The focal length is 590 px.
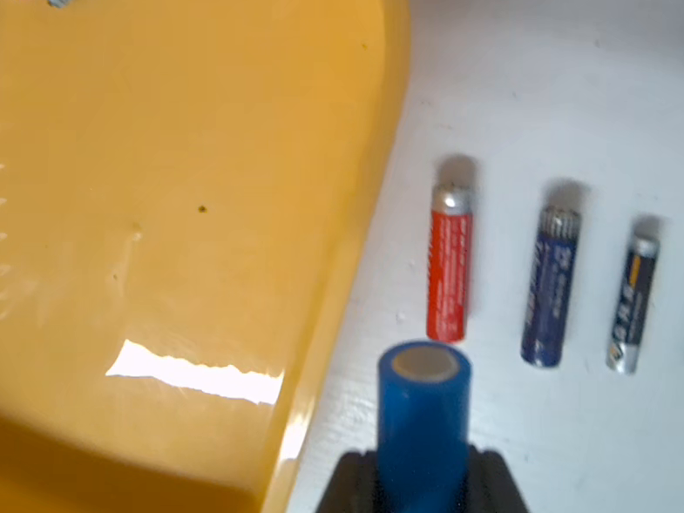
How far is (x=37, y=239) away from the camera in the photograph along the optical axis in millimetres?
223

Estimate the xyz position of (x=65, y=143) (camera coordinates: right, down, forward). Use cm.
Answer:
(-9.4, -3.8, 21.1)

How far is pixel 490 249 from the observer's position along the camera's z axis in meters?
0.195

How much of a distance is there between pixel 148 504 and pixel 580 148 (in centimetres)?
19.3

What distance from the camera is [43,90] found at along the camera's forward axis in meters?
0.207

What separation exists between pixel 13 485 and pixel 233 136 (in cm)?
14.6

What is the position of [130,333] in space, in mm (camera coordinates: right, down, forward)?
(-73, 23, 226)

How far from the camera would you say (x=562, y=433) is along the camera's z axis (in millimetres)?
208

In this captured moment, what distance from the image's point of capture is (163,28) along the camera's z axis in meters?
0.192

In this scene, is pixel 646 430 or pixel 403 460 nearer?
pixel 403 460

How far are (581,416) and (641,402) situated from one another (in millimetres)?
21

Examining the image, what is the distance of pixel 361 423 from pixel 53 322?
0.115 m

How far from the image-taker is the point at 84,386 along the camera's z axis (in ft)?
0.773

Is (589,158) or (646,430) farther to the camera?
(646,430)

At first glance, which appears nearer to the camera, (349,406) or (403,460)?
(403,460)

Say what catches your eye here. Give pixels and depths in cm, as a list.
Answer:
- blue battery (420,405): 8.5 cm

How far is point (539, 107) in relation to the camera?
0.178 meters

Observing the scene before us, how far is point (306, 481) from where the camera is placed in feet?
0.760
